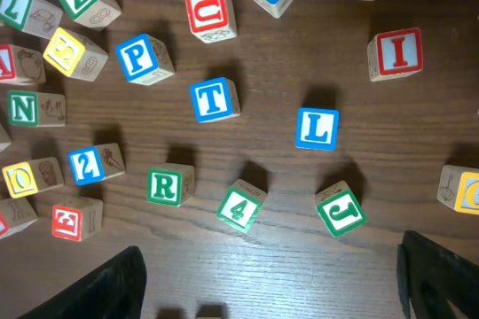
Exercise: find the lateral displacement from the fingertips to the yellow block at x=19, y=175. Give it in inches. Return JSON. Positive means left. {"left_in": 8.8}
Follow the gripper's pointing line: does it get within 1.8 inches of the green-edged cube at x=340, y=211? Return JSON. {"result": false}
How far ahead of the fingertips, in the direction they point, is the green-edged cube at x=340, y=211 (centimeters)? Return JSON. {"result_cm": 11.3}
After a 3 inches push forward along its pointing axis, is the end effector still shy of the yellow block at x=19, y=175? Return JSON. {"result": true}
